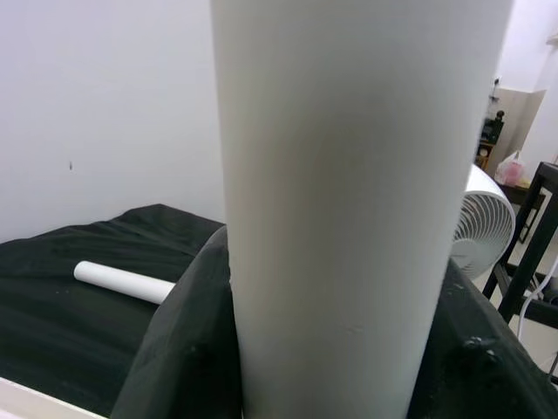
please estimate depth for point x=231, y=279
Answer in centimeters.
6.0cm

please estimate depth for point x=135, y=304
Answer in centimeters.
48.0cm

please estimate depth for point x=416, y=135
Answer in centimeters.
5.1cm

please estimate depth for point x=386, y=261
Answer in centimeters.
5.8cm

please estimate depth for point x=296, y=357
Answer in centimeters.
5.7cm

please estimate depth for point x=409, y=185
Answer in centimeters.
5.4cm

